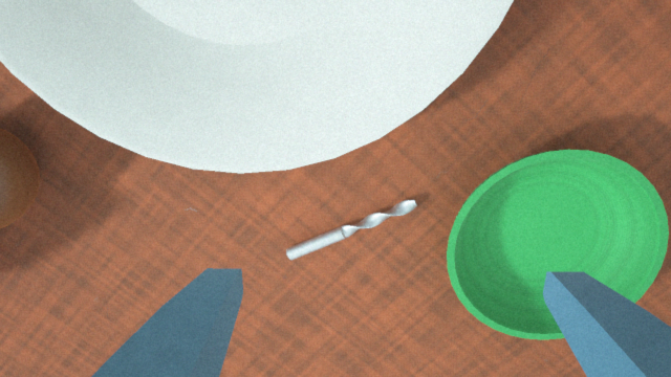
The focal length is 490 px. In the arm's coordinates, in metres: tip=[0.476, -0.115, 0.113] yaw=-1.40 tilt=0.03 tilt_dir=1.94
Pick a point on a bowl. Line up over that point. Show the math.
Bowl: at (554, 233)
Spot straight below the gripper: (377, 138)
Gap right in the image ≈ 0.075 m
Gap up in the image ≈ -0.038 m
Image right, in the arm's axes = (cos(yaw), sin(yaw)) = (cos(-1.40), sin(-1.40)) = (0.170, -0.985)
Image up, in the arm's axes = (-sin(yaw), cos(yaw)) = (0.985, 0.170)
Move = gap right · image right + gap up · image up = 0.075 · (0.170, -0.985) + (-0.038) · (0.985, 0.170) = (-0.025, -0.080) m
New position = tip + move = (0.476, -0.115) + (-0.025, -0.080) = (0.451, -0.195) m
Length of the move = √((-0.025)² + (-0.080)²) = 0.084 m
Lined up already (within 0.02 m)? 0.084 ≥ 0.02, so no
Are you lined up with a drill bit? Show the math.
Drill bit: at (347, 230)
Spot straight below the gripper: (377, 138)
Gap right in the image ≈ -0.012 m
Gap up in the image ≈ -0.040 m
Image right, in the arm's axes = (cos(yaw), sin(yaw)) = (cos(-1.40), sin(-1.40)) = (0.170, -0.985)
Image up, in the arm's axes = (-sin(yaw), cos(yaw)) = (0.985, 0.170)
Move = gap right · image right + gap up · image up = -0.012 · (0.170, -0.985) + (-0.040) · (0.985, 0.170) = (-0.041, 0.005) m
New position = tip + move = (0.476, -0.115) + (-0.041, 0.005) = (0.435, -0.110) m
Length of the move = √((-0.041)² + 0.005²) = 0.041 m
Lined up (within 0.02 m)? 0.041 ≥ 0.02, so no
